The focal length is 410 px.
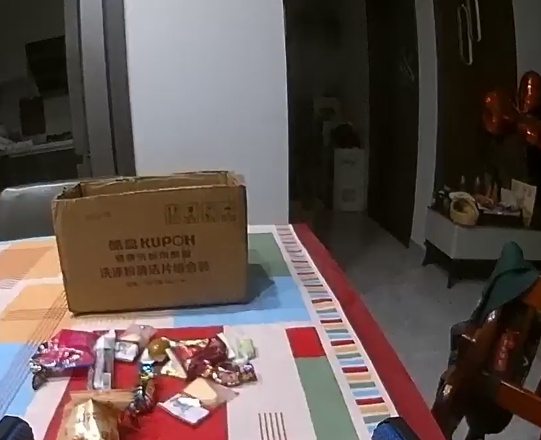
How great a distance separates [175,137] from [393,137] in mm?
2156

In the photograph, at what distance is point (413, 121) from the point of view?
2.81 m

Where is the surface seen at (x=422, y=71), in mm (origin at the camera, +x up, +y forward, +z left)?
(1047, 2586, -1061)

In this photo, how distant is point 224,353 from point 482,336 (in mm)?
369

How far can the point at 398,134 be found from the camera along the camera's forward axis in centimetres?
309.3

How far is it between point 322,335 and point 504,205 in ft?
7.97

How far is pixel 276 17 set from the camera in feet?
4.80

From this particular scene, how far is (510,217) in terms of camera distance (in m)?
2.26

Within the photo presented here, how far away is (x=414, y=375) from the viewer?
1502 mm

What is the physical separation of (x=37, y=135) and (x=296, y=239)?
12.300 feet

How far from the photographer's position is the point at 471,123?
2.42 m

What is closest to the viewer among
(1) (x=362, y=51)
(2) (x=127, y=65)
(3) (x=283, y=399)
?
(3) (x=283, y=399)

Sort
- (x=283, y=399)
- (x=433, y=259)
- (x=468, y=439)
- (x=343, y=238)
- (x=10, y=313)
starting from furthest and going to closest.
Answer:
(x=343, y=238)
(x=433, y=259)
(x=468, y=439)
(x=10, y=313)
(x=283, y=399)

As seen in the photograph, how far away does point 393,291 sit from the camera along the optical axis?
2.26m

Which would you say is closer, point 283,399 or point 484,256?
point 283,399

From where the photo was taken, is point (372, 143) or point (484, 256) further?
point (372, 143)

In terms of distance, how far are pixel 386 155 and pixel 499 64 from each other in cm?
129.7

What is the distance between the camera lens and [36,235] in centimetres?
85.8

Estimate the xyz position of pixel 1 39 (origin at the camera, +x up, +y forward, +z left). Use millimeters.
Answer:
(1884, 3050, 2415)

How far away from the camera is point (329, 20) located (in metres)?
3.74

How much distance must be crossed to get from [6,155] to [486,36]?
3.88m

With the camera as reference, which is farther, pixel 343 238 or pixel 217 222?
pixel 343 238

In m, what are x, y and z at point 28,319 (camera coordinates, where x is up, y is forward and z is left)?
(-0.123, 0.462, 0.317)
